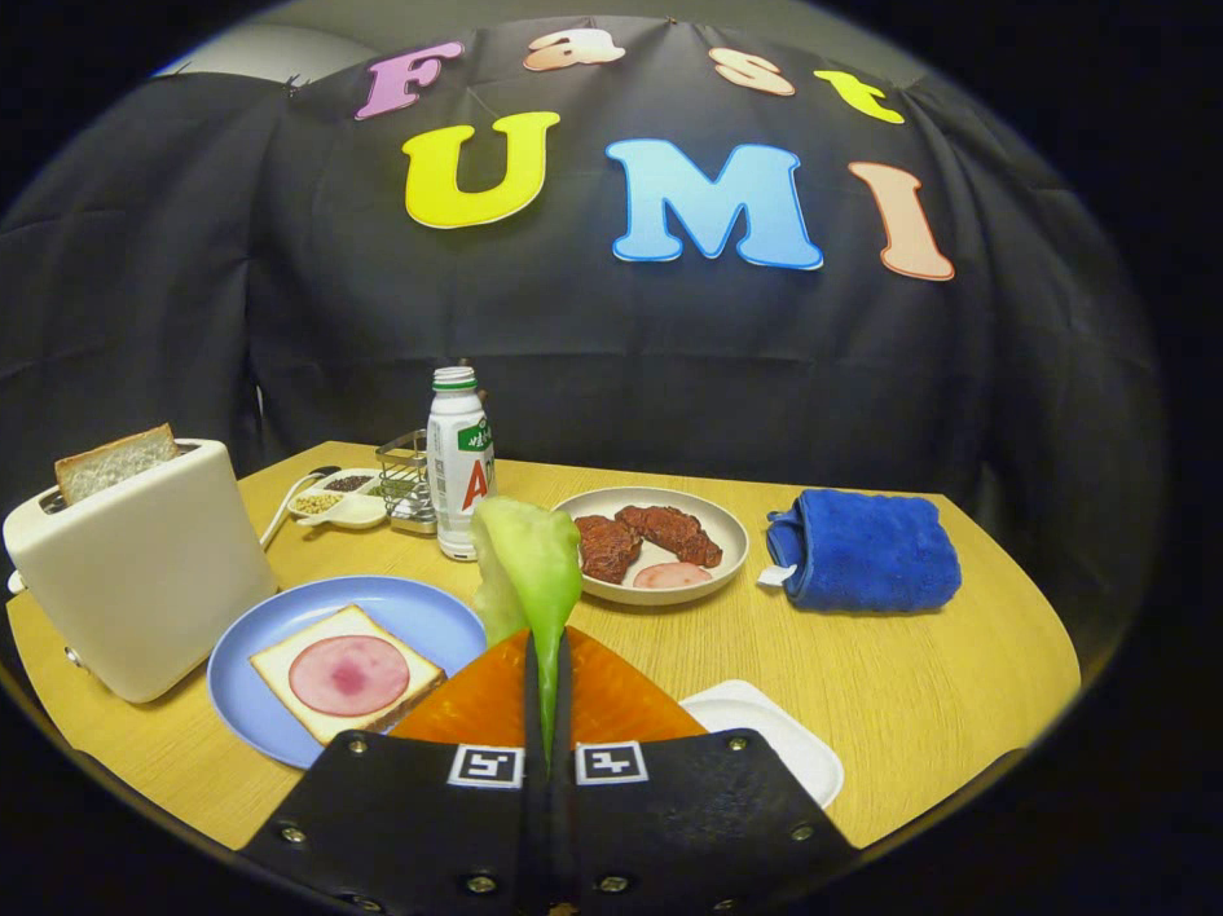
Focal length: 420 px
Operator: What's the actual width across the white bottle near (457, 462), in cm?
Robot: 6.2
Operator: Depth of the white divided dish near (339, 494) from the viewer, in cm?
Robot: 51.3
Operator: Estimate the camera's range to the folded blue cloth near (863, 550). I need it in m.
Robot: 0.276
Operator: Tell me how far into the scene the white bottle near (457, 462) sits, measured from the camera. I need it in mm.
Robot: 374
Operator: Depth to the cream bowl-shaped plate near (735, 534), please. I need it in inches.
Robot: 15.4
